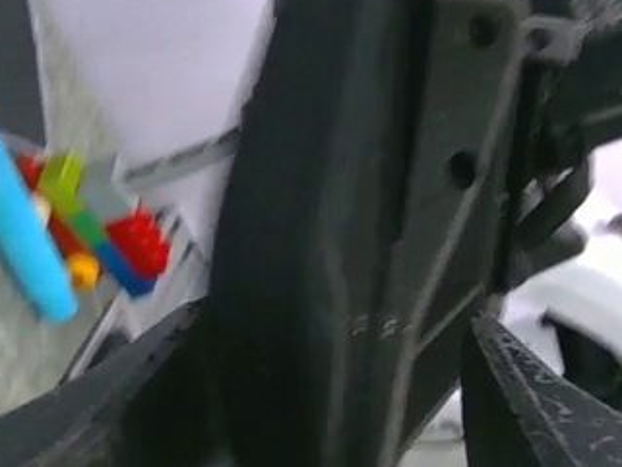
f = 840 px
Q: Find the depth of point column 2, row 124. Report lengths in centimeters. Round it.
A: 60 centimeters.
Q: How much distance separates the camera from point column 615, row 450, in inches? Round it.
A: 3 inches.
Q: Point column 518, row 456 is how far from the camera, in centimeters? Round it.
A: 9 centimeters.
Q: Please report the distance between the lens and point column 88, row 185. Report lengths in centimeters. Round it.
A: 60 centimeters.
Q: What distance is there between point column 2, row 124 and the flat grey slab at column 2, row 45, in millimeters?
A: 70 millimeters.
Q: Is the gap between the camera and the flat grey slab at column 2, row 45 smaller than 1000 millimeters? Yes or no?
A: Yes.
